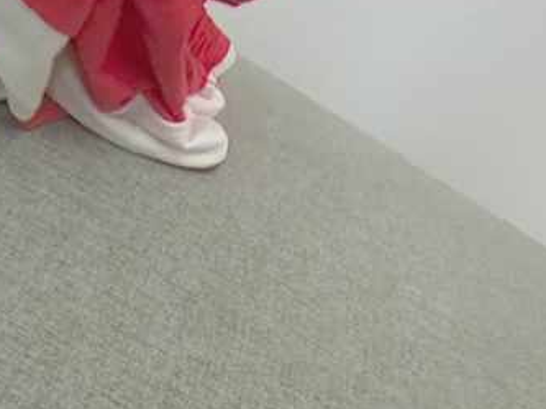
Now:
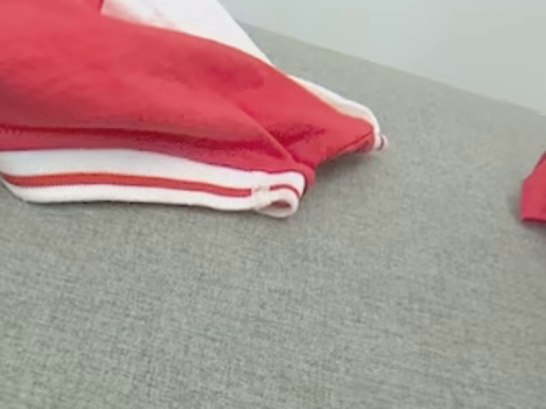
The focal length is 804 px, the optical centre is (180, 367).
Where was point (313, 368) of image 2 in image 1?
out of view
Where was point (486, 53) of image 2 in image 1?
[440, 131]
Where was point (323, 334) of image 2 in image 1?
out of view
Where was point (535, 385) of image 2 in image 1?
out of view
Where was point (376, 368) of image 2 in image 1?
out of view
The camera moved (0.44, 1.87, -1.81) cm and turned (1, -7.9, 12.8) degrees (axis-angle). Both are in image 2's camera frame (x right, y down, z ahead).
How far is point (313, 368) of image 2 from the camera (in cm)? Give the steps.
Match in image 1: out of view, so can't triangulate
Estimated depth ≈ 20.3 cm
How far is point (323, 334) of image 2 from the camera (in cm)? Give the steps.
Match in image 1: out of view, so can't triangulate
Estimated depth ≈ 21.3 cm
